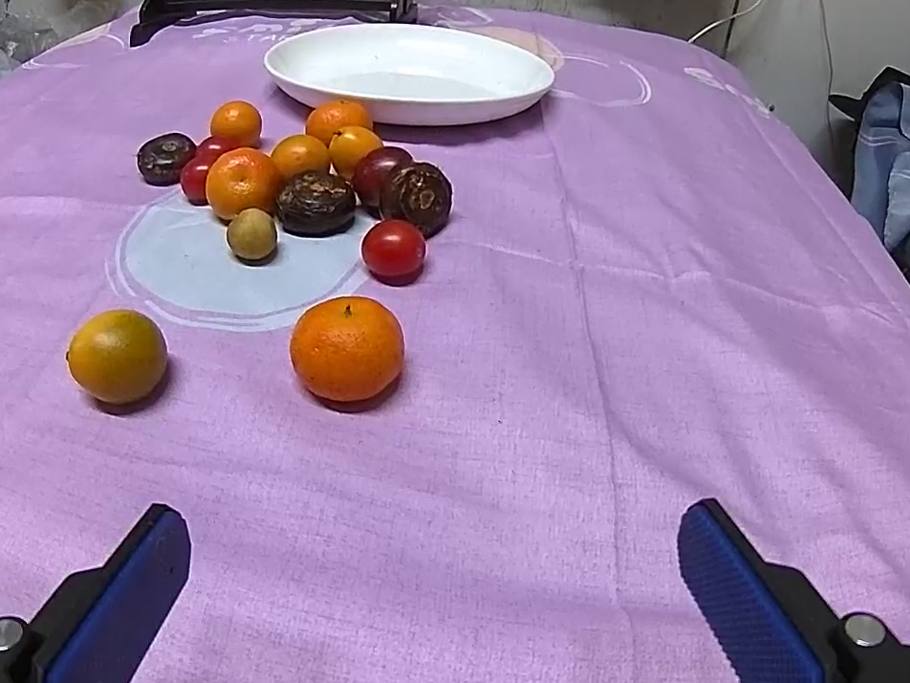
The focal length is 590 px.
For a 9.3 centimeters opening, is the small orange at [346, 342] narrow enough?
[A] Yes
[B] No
[A]
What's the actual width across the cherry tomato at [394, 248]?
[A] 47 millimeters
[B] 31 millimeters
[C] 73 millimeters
[B]
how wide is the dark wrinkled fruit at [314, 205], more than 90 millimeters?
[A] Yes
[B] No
[B]
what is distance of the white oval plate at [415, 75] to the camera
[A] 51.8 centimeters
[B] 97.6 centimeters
[A]
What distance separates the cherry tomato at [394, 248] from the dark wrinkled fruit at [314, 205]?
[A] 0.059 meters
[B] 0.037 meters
[A]
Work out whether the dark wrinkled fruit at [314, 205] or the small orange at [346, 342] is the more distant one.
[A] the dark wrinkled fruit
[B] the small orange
[A]
